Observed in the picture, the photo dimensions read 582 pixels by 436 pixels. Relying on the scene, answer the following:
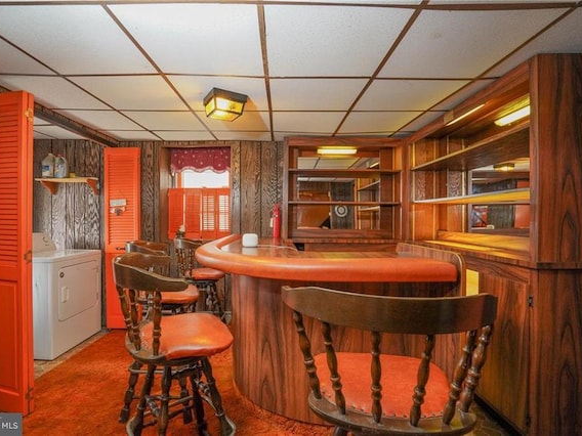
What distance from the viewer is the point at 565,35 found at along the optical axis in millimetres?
1600

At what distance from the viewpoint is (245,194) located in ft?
12.6

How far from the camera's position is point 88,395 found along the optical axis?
215 centimetres

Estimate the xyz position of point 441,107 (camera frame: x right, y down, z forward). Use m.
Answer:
(1.25, -0.92, 2.67)

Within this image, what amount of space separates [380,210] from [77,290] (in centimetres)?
340

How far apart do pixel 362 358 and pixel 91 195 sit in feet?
11.8

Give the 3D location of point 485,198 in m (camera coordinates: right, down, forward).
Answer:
(1.37, -0.14, 2.27)

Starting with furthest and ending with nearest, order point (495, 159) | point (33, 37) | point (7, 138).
point (495, 159) → point (7, 138) → point (33, 37)

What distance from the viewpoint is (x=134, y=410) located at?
1.98 meters

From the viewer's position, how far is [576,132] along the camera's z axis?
1734 millimetres

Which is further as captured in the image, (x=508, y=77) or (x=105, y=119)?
(x=105, y=119)

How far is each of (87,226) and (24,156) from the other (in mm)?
1843

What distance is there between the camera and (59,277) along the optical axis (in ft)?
9.13

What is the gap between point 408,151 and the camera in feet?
11.6

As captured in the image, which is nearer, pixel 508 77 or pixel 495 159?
pixel 508 77

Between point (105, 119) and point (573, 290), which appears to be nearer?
point (573, 290)

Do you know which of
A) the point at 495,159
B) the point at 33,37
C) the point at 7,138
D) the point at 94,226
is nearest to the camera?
the point at 33,37

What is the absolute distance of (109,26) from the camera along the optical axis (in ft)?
4.72

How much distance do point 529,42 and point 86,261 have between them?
12.9 ft

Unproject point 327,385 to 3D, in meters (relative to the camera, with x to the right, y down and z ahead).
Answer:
(0.12, 0.58, 1.09)

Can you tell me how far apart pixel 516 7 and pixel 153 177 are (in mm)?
3603

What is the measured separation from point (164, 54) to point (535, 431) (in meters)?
2.86

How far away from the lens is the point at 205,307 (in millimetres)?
3522
